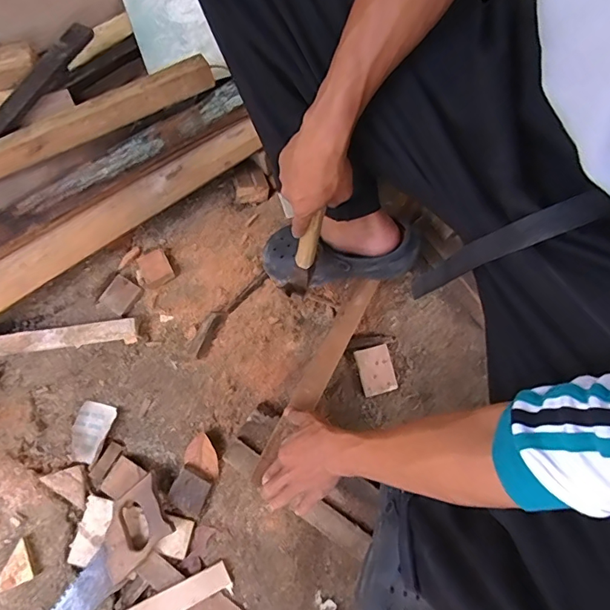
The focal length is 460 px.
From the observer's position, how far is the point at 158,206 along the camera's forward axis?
2.654 ft

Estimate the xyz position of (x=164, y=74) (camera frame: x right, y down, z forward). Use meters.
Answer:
(-0.240, -0.393, 0.782)

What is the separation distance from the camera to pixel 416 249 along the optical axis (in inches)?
27.08

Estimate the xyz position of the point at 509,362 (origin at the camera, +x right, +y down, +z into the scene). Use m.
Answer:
(0.184, 0.052, 0.414)

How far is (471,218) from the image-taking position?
0.436 m

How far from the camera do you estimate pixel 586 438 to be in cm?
27.3

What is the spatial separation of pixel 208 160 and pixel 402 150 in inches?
18.09

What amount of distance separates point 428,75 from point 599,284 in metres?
0.249

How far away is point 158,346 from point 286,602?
462 mm

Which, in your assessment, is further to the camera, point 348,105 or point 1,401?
point 1,401

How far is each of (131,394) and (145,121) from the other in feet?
1.565

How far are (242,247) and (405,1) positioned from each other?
519 millimetres

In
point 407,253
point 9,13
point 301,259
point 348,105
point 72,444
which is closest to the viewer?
point 348,105

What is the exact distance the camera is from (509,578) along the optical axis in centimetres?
39.8

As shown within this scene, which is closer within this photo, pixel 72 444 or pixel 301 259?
pixel 301 259

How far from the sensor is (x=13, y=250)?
0.789 meters

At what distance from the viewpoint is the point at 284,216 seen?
86.3 cm

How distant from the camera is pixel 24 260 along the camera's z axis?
78.7 cm

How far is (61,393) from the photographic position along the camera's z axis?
785mm

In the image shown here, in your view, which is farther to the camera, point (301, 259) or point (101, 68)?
point (101, 68)

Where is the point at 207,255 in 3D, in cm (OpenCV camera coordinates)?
(-17.8, -9.1, 83.7)

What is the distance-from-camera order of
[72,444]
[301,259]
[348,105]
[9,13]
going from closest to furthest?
[348,105], [301,259], [72,444], [9,13]

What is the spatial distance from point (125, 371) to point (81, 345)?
0.088 metres
